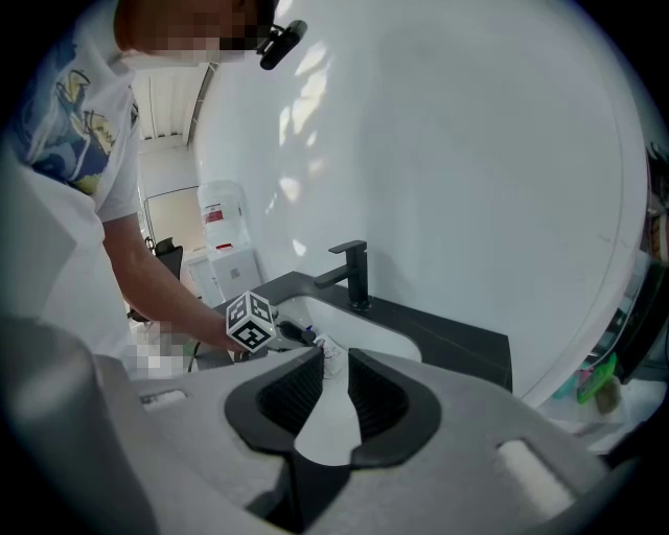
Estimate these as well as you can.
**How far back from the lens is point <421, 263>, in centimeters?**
Somewhere near 35.8 cm.

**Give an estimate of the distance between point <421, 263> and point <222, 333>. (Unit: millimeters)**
The distance is about 469 mm.

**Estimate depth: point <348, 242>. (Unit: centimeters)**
Estimated at 39.6 cm.

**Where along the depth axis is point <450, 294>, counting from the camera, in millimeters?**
I'd say 332 mm.

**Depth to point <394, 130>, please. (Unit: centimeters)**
The camera is 27.6 cm from point <394, 130>.

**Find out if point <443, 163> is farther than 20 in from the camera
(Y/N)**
N

